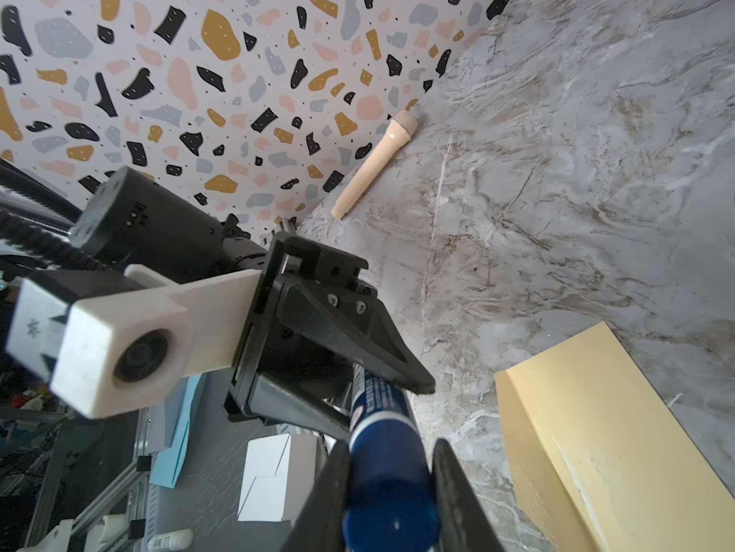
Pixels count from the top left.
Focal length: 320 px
Q1. Length of the straight line joining the white box at [269, 475] and point [648, 12]?
Options: 375.4 centimeters | 171.7 centimeters | 820.8 centimeters | 78.5 centimeters
A1. 78.5 centimeters

Q2. As seen in the photo, which lies farther from the camera: point [471, 178] or point [441, 429]?
Options: point [471, 178] | point [441, 429]
A2. point [471, 178]

Q3. distance from camera to point [712, 428]?
Options: 23.8 centimeters | 11.1 centimeters | 5.2 centimeters
A3. 23.8 centimeters

Q4. Guess how far point [240, 351] is from the lens.
Options: 12.7 centimeters | 18.1 centimeters | 26.0 centimeters | 8.8 centimeters
A4. 18.1 centimeters

Q5. Where along the depth axis is the white box at [269, 475], counting from the camera?
Options: 22.6 centimeters | 6.1 centimeters | 11.7 centimeters | 43.7 centimeters
A5. 43.7 centimeters

